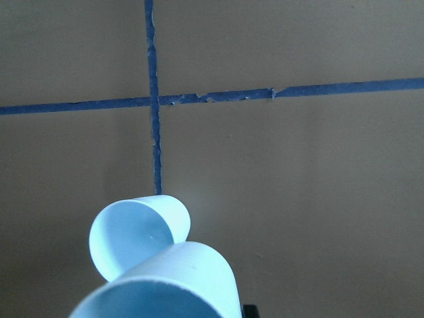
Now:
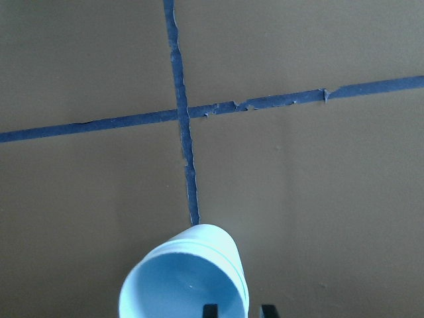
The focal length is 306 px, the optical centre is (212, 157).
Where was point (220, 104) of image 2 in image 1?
[185, 95]
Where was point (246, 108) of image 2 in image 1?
[206, 100]
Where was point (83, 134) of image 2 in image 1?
[73, 112]
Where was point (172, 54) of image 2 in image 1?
[149, 50]
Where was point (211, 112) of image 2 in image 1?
[177, 102]
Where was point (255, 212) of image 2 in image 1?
[207, 189]
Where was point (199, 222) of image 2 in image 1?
[161, 193]
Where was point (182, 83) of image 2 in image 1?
[155, 74]
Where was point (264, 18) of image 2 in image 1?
[227, 24]
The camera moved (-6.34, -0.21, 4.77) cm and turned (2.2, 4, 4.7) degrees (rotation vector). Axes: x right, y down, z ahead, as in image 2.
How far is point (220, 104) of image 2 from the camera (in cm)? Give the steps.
Same point in image 1: (185, 95)
Lens distortion: small
Corrected for the turn = (185, 95) rotated by (-2.2, -4, -4.7) degrees = (159, 110)
Disparity in x = 159 - 220 = -61 px
Pixels from centre = 159 - 212 = -53 px
Depth = (focal length * move right - pixels from centre * move ahead) / disparity = (306 * (-6.34) - (-53) * 4.77) / (-61) = (-1940.04 - (-252.81)) / (-61) = -1687.23 / (-61) = 27.7 cm
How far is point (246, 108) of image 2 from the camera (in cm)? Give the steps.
Same point in image 1: (206, 100)
Lens distortion: small
Corrected for the turn = (206, 100) rotated by (-2.2, -4, -4.7) degrees = (181, 113)
Disparity in x = 181 - 246 = -65 px
Pixels from centre = 181 - 212 = -31 px
Depth = (focal length * move right - pixels from centre * move ahead) / disparity = (306 * (-6.34) - (-31) * 4.77) / (-65) = (-1940.04 - (-147.87)) / (-65) = -1792.17 / (-65) = 27.6 cm
